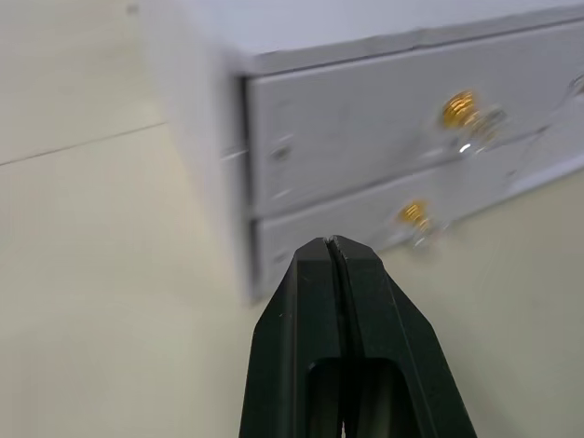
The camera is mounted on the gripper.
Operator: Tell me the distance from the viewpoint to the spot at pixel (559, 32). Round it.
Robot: Close to 5 in.
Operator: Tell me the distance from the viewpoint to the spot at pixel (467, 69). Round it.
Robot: Close to 4 in.
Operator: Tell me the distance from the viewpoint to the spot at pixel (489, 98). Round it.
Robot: Close to 5 in.
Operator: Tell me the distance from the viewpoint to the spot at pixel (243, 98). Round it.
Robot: Close to 4 in.
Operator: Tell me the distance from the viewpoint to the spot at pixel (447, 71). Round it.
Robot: Close to 4 in.
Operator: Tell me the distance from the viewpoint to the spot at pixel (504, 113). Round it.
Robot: Close to 5 in.
